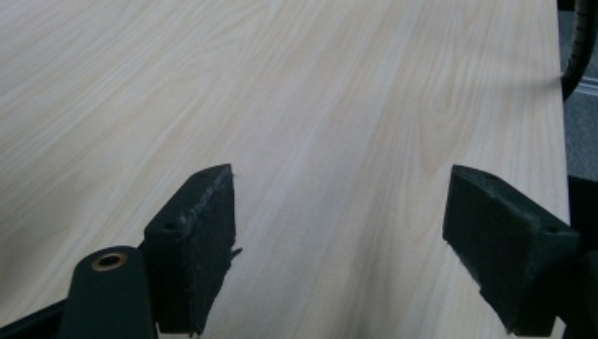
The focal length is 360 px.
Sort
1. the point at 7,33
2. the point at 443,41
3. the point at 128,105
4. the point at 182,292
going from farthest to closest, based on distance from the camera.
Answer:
1. the point at 7,33
2. the point at 443,41
3. the point at 128,105
4. the point at 182,292

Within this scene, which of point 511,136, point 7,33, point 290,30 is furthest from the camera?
point 7,33

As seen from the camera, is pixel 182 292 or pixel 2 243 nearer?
pixel 182 292

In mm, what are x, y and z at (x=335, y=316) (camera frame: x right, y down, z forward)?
(15, 61, 148)

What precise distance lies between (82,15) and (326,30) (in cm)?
22.4

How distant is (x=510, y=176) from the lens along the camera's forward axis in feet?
0.61

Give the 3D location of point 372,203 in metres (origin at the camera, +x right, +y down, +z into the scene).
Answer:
(0.038, 0.018, 0.180)

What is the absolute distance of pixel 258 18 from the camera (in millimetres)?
302

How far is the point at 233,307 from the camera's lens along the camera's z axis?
153 millimetres

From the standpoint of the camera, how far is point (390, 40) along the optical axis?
0.27m

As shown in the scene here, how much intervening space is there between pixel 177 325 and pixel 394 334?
0.323 ft

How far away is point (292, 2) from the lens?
1.036 ft

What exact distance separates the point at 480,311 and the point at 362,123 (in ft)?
0.39

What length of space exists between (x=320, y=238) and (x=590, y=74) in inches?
61.13

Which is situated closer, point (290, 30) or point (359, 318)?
point (359, 318)

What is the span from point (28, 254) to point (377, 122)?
7.80 inches

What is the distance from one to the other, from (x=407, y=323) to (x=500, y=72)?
0.610 ft

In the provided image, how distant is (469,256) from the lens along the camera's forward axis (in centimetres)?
9.0

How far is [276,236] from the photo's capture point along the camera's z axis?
173mm

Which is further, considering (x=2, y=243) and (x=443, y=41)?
(x=443, y=41)

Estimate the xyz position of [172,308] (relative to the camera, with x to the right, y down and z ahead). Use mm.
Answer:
(-26, 29, 73)

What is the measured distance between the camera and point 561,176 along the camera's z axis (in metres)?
0.18

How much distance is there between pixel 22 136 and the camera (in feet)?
0.75
